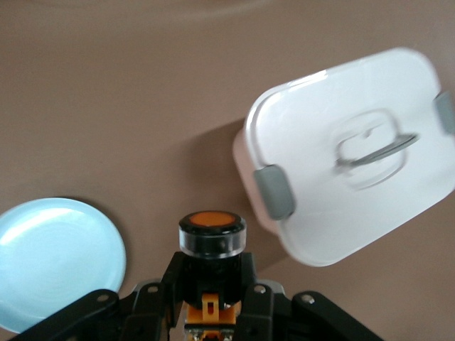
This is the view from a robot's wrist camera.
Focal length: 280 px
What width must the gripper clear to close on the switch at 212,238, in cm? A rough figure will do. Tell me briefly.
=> The real width of the switch at 212,238 is roughly 3 cm.
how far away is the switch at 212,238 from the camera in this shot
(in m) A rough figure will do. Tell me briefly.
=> The camera sees the switch at 212,238 at a depth of 0.13 m.
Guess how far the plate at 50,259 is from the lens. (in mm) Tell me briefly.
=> In camera coordinates, the plate at 50,259 has a depth of 382 mm.
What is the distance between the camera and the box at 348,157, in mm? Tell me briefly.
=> Measured from the camera, the box at 348,157 is 360 mm away.
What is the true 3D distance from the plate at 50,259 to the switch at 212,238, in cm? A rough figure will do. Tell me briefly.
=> distance from the plate at 50,259 to the switch at 212,238 is roughly 36 cm
